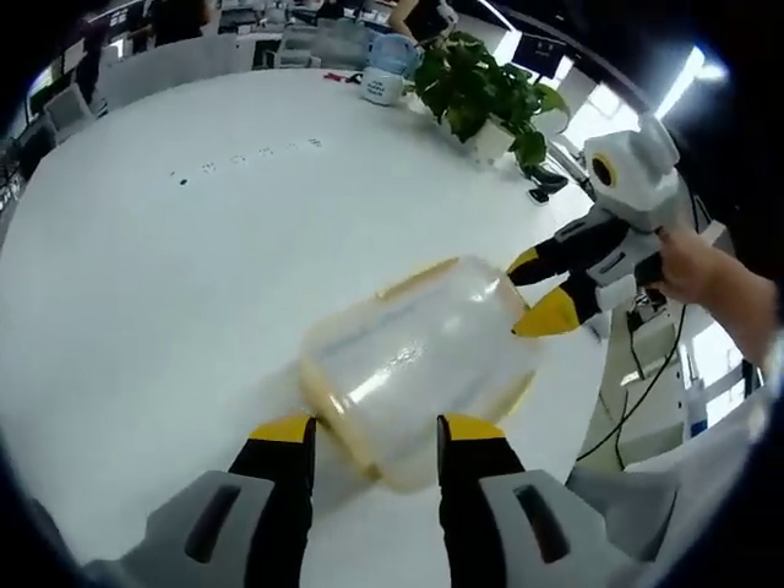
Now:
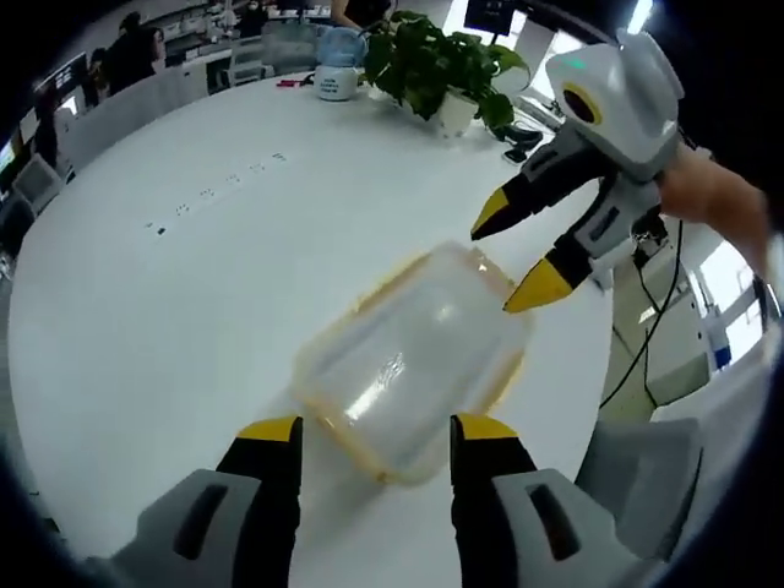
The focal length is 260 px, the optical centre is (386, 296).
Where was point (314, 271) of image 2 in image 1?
[339, 253]
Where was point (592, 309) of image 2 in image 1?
[588, 353]
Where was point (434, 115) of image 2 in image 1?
[470, 139]
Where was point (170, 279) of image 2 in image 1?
[188, 228]
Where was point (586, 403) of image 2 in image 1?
[574, 435]
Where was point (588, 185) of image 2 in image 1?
hidden
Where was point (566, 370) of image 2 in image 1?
[560, 399]
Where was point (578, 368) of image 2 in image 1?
[571, 399]
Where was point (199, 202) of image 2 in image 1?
[232, 163]
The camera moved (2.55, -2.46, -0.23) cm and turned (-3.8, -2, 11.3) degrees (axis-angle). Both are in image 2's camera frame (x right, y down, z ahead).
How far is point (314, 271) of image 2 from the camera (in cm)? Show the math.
Same point in image 1: (339, 253)
Lens distortion: small
Corrected for the turn = (339, 253) rotated by (3.8, 2, -11.3) degrees = (339, 245)
Parallax in y = 245 - 271 = -26 px
Pixels from centre = 245 - 296 = -51 px
Depth = (focal length * move down - pixels from centre * move ahead) / parallax = (260 * (-2.46) - (-51) * (-0.23)) / (-26) = (-639.6 - 11.73) / (-26) = -651.33 / (-26) = 25.1 cm
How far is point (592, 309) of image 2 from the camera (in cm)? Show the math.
Same point in image 1: (588, 353)
Lens distortion: too large to triangulate
Depth by eye: about 32.7 cm
